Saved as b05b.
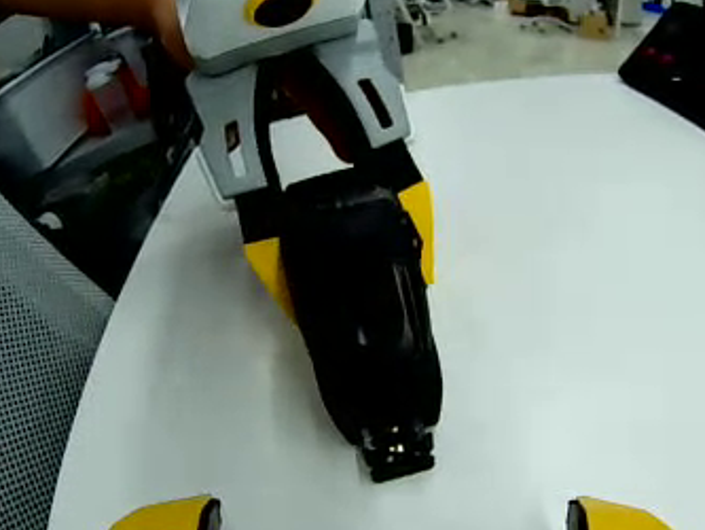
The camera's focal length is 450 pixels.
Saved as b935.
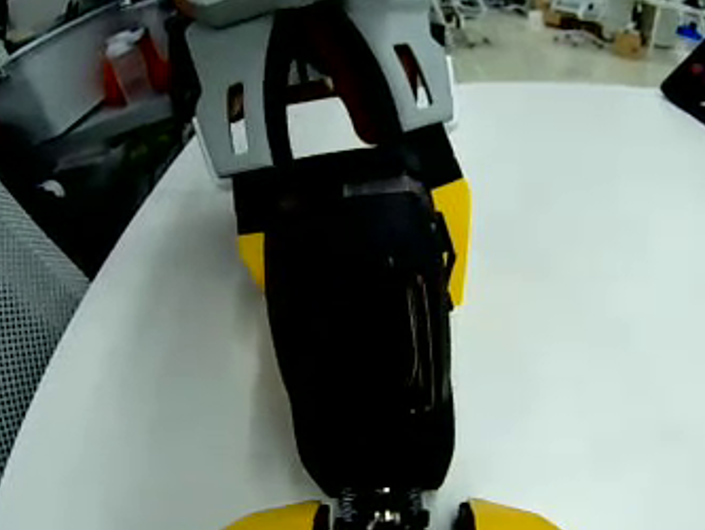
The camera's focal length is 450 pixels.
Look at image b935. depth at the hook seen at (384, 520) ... 4.3 in
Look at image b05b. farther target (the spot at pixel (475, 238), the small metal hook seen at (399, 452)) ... the spot at pixel (475, 238)
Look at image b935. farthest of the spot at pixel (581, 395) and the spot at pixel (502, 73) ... the spot at pixel (502, 73)
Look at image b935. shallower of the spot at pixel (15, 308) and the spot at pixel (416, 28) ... the spot at pixel (416, 28)
